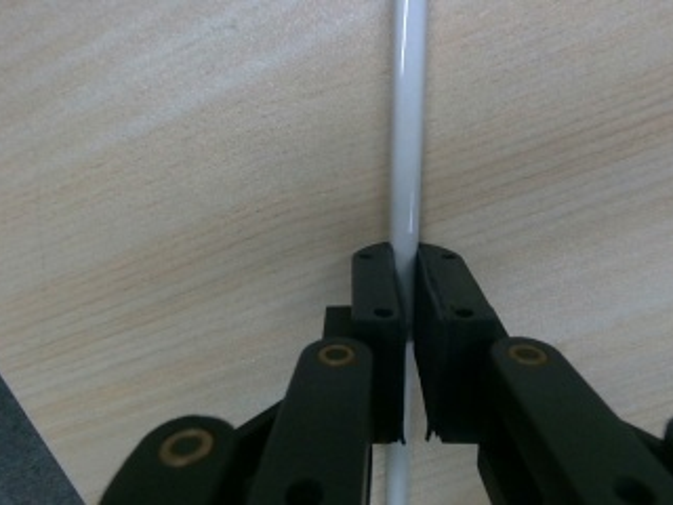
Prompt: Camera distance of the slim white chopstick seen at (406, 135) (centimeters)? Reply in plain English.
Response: The estimated depth of the slim white chopstick seen at (406, 135) from the camera is 9.8 cm.

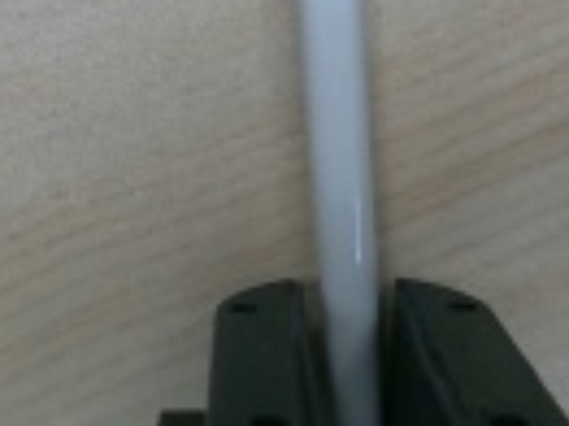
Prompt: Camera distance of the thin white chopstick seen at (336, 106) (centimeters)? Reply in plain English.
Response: The estimated depth of the thin white chopstick seen at (336, 106) from the camera is 10.2 cm.

